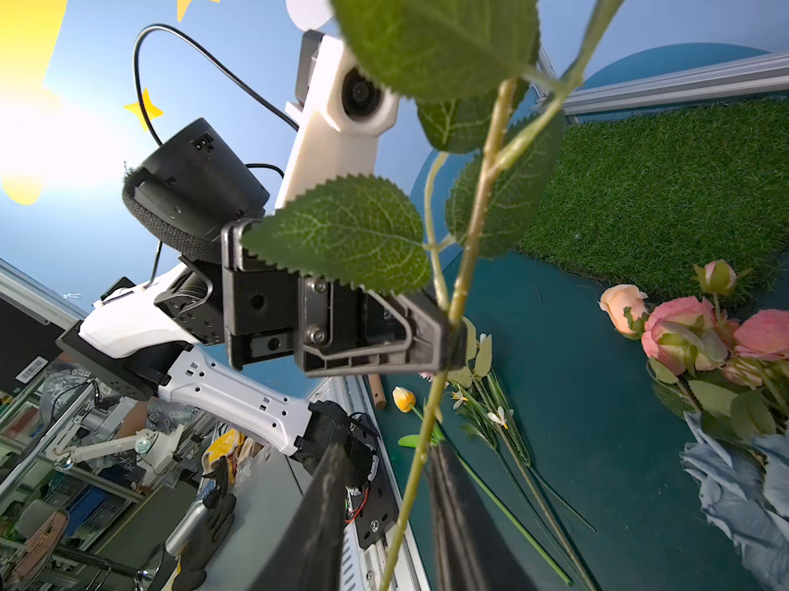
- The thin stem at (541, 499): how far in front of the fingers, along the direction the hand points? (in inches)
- approximately 6.1 inches
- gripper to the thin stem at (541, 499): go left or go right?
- right
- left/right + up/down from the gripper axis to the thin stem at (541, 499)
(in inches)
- right by 6.6 inches / down by 10.4 inches
